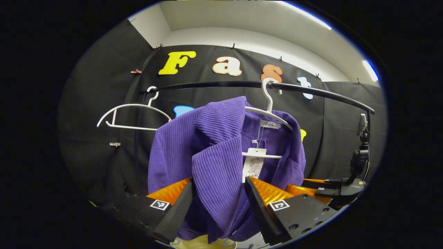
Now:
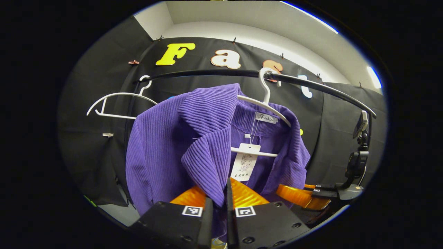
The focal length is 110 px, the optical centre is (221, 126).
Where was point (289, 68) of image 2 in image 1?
[288, 71]
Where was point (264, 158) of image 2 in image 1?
[269, 160]
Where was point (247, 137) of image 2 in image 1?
[254, 142]
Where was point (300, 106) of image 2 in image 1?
[302, 108]
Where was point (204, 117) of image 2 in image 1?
[218, 127]
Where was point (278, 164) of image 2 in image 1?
[281, 164]
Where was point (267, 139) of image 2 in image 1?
[271, 143]
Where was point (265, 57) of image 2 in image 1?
[265, 62]
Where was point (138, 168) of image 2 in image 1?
[160, 175]
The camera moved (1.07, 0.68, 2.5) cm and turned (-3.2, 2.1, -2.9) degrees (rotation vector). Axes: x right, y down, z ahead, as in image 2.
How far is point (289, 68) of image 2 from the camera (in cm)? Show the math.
Match in image 1: (288, 71)
Lens distortion: too large to triangulate
Estimated depth: about 77.5 cm
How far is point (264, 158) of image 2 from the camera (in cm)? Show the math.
Match in image 1: (269, 160)
Lens distortion: too large to triangulate
Estimated depth: about 20.6 cm
